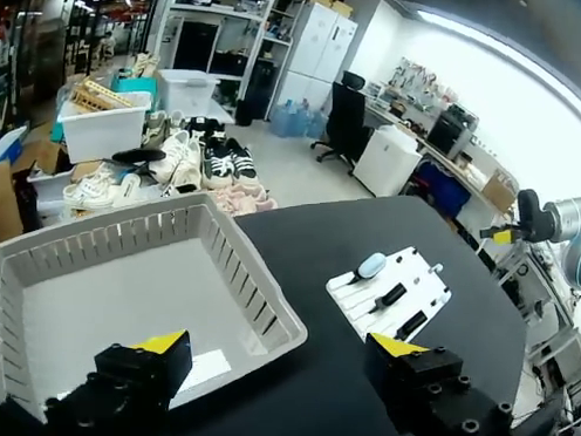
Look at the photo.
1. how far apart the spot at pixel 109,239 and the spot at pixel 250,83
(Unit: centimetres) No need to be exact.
316 cm
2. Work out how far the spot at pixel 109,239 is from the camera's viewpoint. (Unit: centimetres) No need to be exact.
27 cm
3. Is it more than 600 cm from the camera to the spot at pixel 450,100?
no
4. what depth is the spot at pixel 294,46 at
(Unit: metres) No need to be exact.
2.68 m
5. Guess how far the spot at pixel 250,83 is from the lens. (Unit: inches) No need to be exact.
113 in
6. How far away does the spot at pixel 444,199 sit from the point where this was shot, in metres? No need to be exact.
2.58 m
